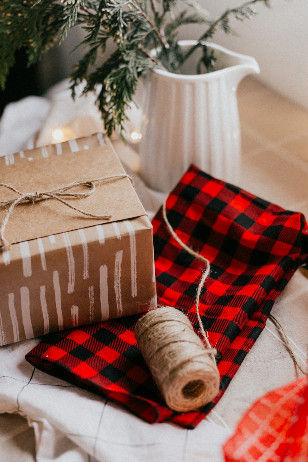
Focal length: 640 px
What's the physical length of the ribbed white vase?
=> 19.0 centimetres
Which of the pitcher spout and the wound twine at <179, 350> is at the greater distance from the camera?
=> the pitcher spout
